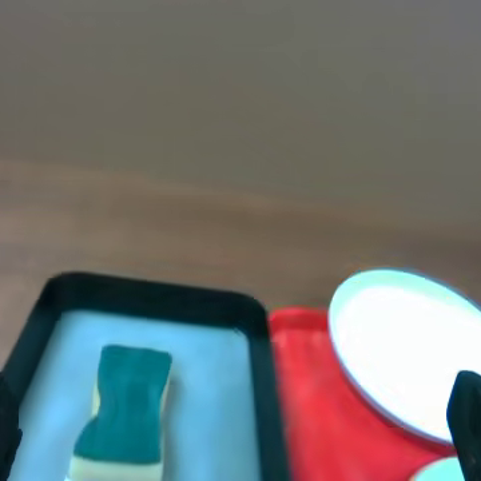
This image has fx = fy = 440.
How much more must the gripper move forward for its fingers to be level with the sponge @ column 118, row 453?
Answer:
104 millimeters
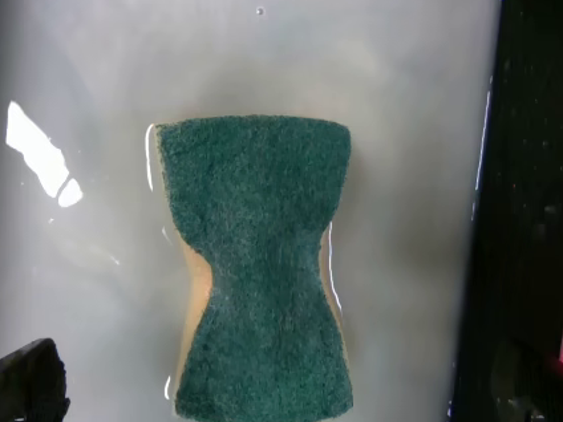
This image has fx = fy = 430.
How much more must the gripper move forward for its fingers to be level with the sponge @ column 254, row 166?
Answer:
40 millimeters
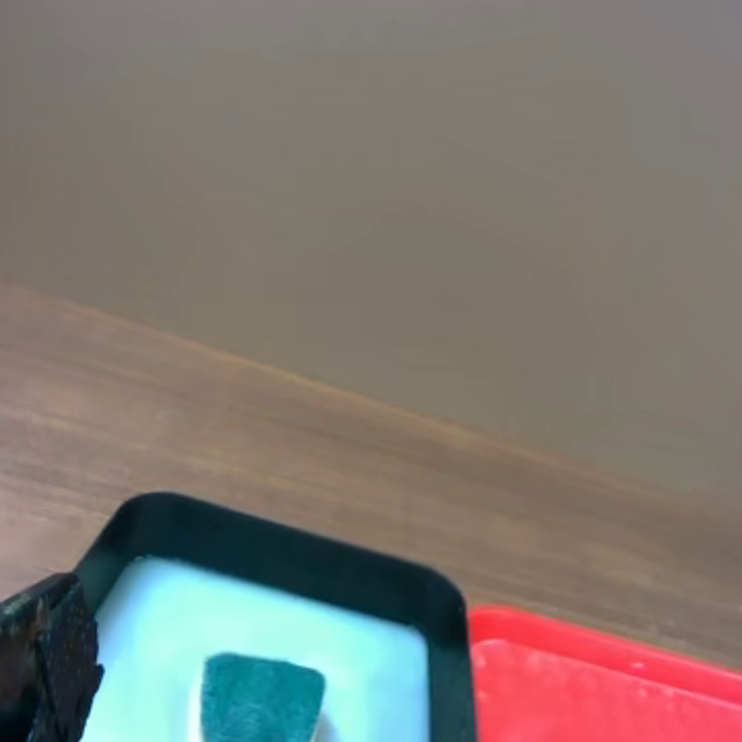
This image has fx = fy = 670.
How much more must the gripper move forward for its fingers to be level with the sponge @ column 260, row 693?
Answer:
120 millimeters
